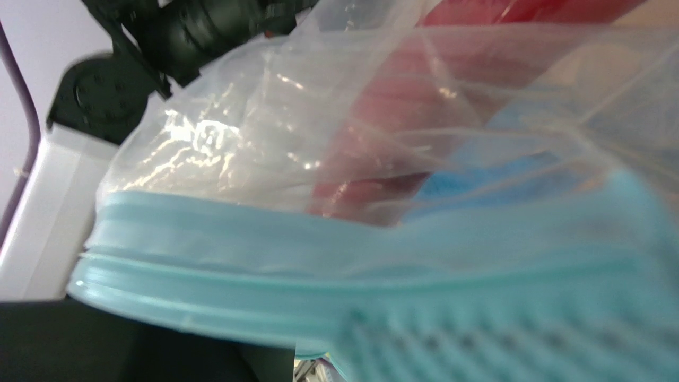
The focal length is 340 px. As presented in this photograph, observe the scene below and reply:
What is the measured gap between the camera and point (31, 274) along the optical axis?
0.962 ft

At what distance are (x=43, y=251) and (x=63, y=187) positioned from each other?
0.062 metres

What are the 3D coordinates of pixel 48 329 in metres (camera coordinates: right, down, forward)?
(-0.027, 0.013, 0.032)

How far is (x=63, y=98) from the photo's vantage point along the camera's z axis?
25.8cm

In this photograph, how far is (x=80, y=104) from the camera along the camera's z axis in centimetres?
26.0

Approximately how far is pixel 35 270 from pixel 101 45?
0.277 metres

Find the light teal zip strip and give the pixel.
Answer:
(319, 263)

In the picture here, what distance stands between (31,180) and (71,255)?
7.4cm

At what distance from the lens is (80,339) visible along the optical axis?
3.1 centimetres

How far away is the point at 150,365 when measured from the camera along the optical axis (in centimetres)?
3.1

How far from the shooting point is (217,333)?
0.047 meters

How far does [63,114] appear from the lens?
261mm

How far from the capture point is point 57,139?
0.267m

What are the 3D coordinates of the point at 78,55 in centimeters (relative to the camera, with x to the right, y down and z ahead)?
(-31.5, -16.5, 41.4)
